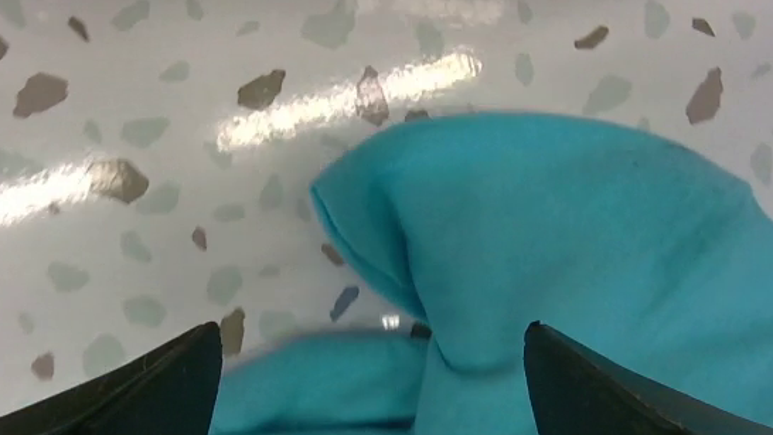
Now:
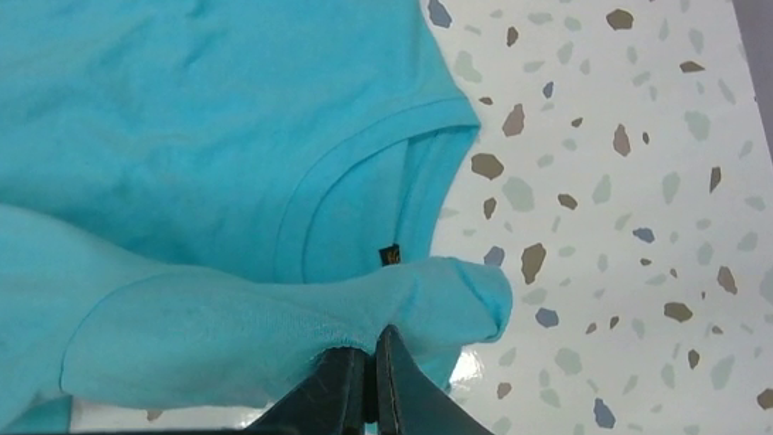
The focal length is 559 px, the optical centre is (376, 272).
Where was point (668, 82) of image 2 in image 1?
out of view
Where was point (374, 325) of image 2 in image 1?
moved
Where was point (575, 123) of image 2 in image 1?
out of view
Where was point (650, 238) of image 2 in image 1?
out of view
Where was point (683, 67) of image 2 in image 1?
out of view
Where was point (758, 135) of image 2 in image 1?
out of view
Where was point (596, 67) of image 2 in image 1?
out of view
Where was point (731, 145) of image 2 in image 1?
out of view
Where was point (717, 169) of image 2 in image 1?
out of view
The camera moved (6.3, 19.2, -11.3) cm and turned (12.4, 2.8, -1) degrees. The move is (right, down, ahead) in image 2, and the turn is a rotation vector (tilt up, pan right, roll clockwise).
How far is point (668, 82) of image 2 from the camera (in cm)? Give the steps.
In image 1: out of view, so can't triangulate
Depth by eye ≈ 36.6 cm
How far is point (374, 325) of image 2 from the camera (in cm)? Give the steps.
In image 1: it moved, so can't triangulate
Depth by eye ≈ 14.7 cm
